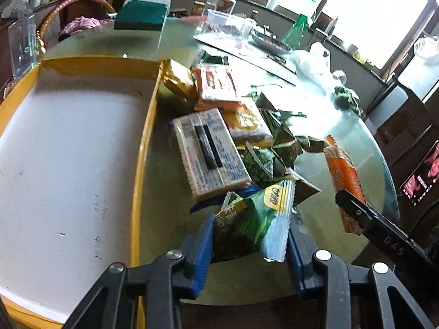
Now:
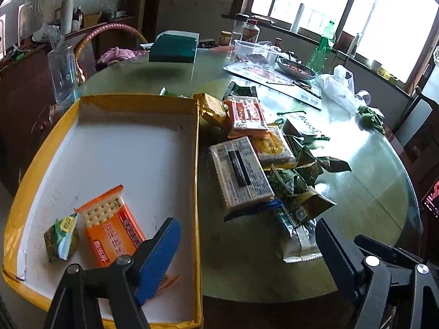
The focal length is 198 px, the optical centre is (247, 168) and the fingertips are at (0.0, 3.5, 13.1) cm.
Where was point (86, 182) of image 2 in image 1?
[33, 157]
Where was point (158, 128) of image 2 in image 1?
[114, 95]
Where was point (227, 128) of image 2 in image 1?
[194, 99]
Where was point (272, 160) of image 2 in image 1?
[246, 137]
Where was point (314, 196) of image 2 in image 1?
[297, 182]
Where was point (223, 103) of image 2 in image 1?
[190, 72]
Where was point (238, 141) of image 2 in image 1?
[207, 113]
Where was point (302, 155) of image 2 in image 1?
[280, 132]
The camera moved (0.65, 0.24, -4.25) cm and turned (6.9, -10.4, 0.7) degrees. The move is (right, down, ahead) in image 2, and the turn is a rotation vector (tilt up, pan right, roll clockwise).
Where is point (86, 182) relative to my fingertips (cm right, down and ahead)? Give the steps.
Match in image 1: (33, 157)
Lens distortion: too large to triangulate
Estimated depth ~ 19.1 cm
Right of the camera ~ -20.4 cm
Down from the camera ~ 1.7 cm
From the fingertips = (right, down, depth) - fingertips = (-20.4, 1.7, 19.1) - (0.0, 3.5, 13.1) = (-20.4, -1.8, 6.0) cm
Would the fingertips close on that exact spot? no
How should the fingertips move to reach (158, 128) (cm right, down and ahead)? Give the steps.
Match in image 1: (114, 95)
Lens distortion: too large to triangulate
Estimated depth ~ 28.8 cm
Right of the camera ~ -14.2 cm
Down from the camera ~ -6.3 cm
From the fingertips = (right, down, depth) - fingertips = (-14.2, -6.3, 28.8) - (0.0, 3.5, 13.1) = (-14.2, -9.8, 15.7) cm
Would the fingertips close on that exact spot? no
